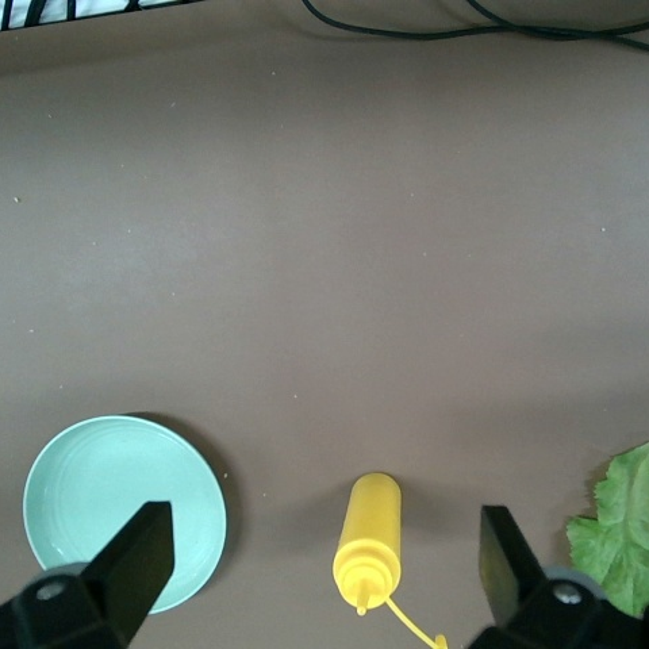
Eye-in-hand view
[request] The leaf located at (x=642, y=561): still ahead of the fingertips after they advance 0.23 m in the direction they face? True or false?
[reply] true
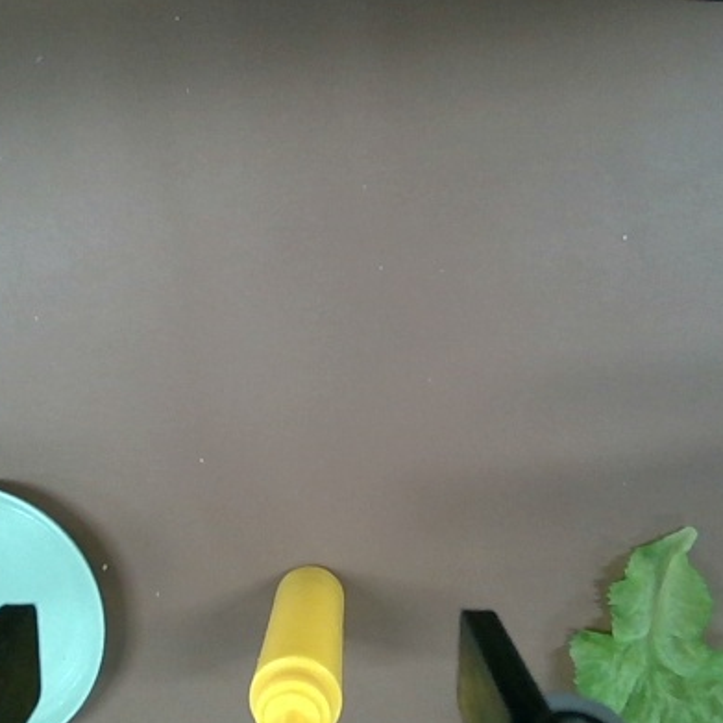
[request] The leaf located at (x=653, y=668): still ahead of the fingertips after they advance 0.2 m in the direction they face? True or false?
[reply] true
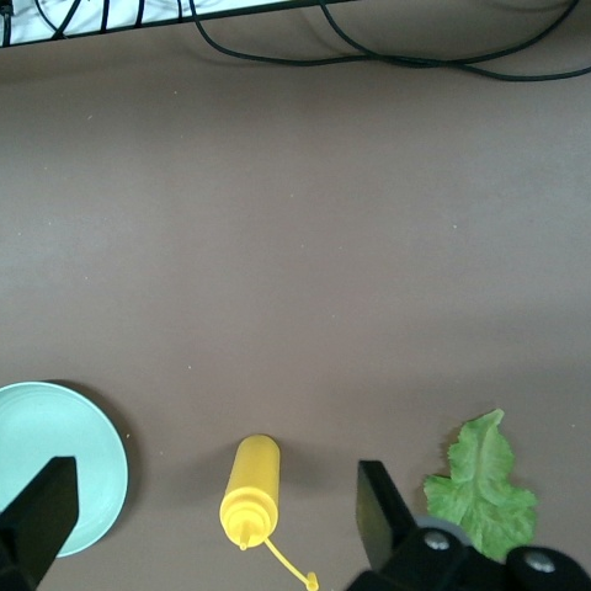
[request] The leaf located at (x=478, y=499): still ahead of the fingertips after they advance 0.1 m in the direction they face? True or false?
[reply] true
